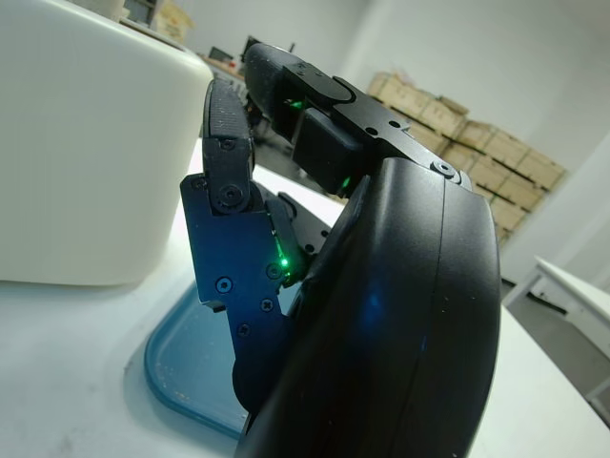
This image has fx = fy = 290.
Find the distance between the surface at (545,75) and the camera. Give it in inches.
115.0in.
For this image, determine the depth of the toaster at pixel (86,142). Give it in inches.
6.3in.
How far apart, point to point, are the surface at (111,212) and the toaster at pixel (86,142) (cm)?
4.8cm.
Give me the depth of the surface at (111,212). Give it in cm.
18.9cm.
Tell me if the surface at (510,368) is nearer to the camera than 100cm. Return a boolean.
True
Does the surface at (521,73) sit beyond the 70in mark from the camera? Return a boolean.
True
